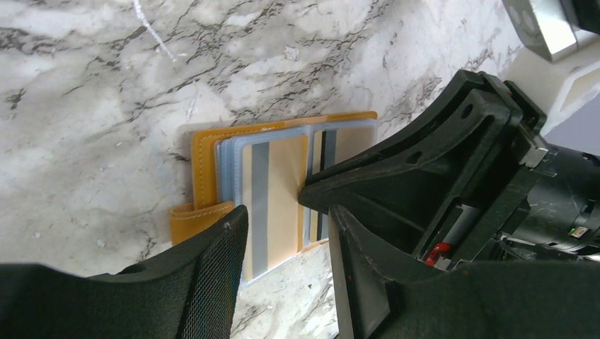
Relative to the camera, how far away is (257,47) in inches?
6.63

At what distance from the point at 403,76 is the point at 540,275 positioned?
26.7 cm

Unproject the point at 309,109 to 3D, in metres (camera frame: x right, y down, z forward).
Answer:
(0.004, -0.043, 0.207)

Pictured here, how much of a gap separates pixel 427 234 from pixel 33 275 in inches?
6.63

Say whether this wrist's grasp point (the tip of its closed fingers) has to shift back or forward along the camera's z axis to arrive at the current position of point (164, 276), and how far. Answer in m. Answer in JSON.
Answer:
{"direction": "back", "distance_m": 0.085}

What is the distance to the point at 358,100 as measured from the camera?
0.783ft

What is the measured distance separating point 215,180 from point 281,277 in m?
0.109

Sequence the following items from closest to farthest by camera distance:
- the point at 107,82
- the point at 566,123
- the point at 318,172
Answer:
the point at 107,82
the point at 318,172
the point at 566,123

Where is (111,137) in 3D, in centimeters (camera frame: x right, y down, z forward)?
(-8.3, -1.6, 13.2)

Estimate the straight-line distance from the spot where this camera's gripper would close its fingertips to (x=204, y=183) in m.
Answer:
0.045

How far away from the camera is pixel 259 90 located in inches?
6.94

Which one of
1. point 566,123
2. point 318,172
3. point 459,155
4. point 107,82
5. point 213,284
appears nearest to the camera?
point 213,284

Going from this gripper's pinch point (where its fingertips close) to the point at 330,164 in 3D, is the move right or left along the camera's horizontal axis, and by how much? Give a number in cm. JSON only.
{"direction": "right", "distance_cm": 2.7}

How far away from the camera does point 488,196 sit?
0.492 ft

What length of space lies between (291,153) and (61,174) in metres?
0.113

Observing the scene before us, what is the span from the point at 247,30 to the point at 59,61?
0.279 ft

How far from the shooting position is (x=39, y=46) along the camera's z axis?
0.110 metres

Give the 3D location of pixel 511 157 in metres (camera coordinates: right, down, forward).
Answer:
(0.093, -0.007, 0.135)

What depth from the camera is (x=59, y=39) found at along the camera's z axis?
112 millimetres

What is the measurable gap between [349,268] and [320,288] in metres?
0.196

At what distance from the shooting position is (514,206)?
0.476 ft

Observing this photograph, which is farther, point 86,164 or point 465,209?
point 465,209

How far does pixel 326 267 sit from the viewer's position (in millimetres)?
269

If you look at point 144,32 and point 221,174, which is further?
point 221,174

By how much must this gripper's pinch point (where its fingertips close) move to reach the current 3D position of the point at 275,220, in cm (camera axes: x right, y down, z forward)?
(-1.0, 1.1, 4.4)

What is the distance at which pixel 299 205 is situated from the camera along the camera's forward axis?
20.6 centimetres

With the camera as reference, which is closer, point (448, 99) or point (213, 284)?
point (213, 284)
